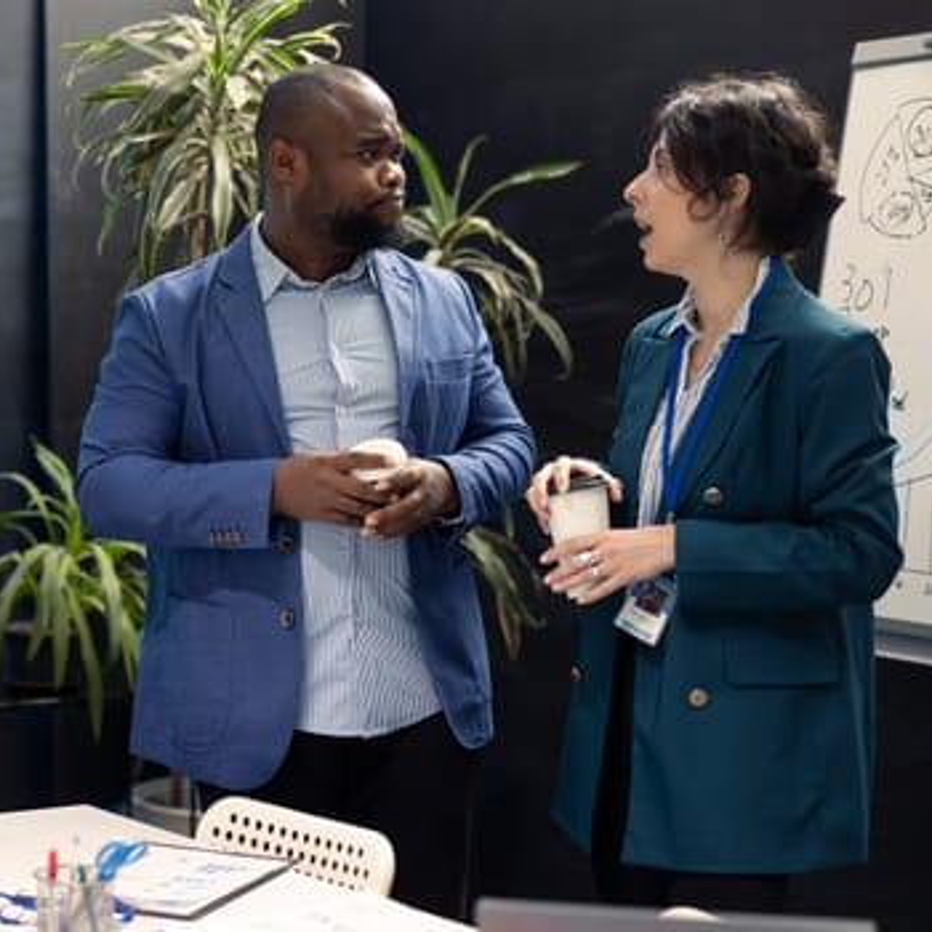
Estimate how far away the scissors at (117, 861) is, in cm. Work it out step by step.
Edge pixels: (97, 879), (145, 842)
Actual size parallel to the image plane ≈ 6.5 cm
Size in the image = √((145 - 97)² + (879 - 842)²) = 61 px
Focal length ≈ 1750 px
Depth = focal length · actual size / size in the image = 1750 · 6.5 / 61 = 186.5 cm
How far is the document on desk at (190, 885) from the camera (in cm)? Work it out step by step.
Edge pixels: (111, 890), (291, 867)
Actual size parallel to the image plane ≈ 22.8 cm
Size in the image = √((291 - 111)² + (890 - 867)²) = 181 px
Depth = focal length · actual size / size in the image = 1750 · 22.8 / 181 = 220.4 cm
